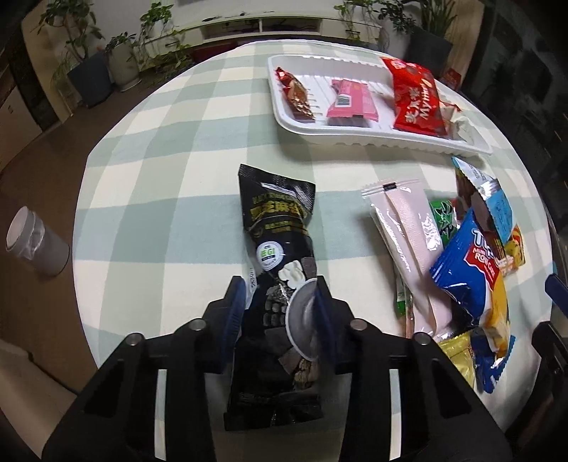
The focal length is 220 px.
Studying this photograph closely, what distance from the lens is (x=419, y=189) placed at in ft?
0.439

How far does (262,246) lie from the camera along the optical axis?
11.6cm

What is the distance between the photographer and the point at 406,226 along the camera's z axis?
120mm

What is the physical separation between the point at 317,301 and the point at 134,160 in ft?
0.761

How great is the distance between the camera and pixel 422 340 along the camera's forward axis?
6.1 cm

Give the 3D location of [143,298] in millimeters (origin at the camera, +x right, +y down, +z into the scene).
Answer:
(-95, 49, 130)

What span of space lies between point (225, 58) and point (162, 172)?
327mm

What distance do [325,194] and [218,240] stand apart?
0.290ft

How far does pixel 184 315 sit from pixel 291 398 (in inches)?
3.34

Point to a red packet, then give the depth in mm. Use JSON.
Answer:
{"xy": [417, 96], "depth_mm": 195}

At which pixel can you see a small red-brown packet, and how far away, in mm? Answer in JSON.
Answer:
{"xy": [296, 94], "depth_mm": 209}

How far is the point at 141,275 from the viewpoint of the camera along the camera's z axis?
0.137 meters

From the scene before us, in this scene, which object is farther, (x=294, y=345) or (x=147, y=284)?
(x=147, y=284)

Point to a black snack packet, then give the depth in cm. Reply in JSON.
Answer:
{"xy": [277, 227], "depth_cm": 11.9}

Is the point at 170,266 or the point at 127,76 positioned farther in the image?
the point at 127,76

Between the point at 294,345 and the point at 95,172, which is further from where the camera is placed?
the point at 95,172

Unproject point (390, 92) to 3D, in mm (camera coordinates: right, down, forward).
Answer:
(183, -219, 270)

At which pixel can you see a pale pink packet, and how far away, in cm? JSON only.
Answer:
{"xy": [408, 235], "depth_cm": 11.8}

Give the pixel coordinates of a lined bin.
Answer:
[36,245]

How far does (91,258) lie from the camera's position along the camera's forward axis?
14.2cm

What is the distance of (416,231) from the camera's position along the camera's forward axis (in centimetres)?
11.7

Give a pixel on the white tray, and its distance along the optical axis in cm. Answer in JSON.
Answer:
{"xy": [355, 137], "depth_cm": 16.9}

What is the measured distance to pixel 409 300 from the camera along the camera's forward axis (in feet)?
0.378
